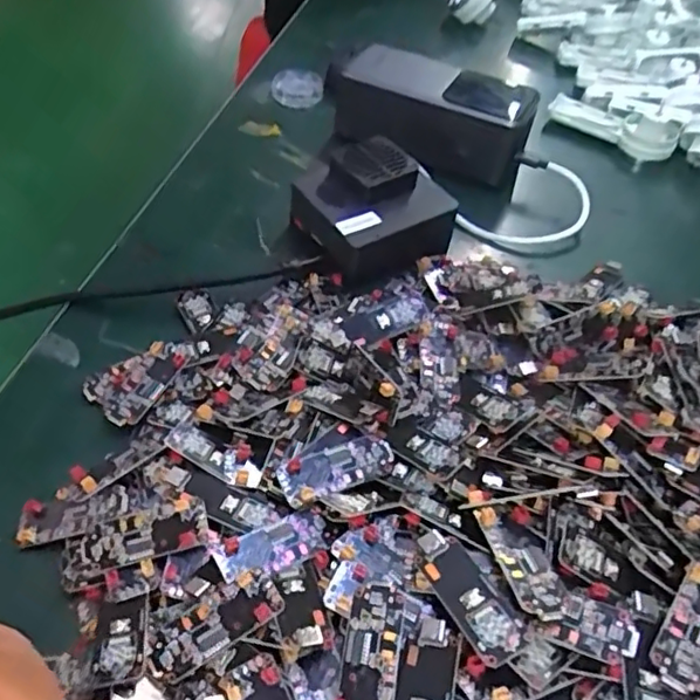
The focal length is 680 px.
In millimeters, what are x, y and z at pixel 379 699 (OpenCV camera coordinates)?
(10, 116, 221)

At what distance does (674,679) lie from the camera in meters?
0.22

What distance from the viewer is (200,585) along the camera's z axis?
0.809ft

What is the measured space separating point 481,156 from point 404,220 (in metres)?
0.11

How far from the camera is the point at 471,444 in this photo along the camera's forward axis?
30.2 cm

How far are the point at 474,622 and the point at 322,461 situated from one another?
0.09 meters

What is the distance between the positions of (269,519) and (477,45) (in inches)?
21.83

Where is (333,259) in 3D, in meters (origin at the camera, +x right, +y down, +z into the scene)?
(-0.010, -0.053, 0.399)

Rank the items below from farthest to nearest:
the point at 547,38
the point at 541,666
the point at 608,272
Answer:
the point at 547,38
the point at 608,272
the point at 541,666

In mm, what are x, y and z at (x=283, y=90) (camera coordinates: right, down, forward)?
(-52, -200, 530)

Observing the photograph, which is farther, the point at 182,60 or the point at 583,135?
the point at 182,60

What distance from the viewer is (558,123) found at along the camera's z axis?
1.754 ft

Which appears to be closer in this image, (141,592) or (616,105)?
(141,592)

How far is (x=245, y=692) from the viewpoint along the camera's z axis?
0.738 ft

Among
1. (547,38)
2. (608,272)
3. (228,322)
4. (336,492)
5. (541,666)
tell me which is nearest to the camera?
(541,666)

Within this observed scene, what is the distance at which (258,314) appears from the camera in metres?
0.36

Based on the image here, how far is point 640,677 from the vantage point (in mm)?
222

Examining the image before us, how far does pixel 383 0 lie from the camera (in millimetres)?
713

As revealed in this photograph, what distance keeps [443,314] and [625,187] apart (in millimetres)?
211

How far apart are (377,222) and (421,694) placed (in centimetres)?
24.9

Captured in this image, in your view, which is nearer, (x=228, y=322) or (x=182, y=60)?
(x=228, y=322)

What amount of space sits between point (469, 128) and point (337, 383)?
223 millimetres

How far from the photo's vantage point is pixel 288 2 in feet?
3.66
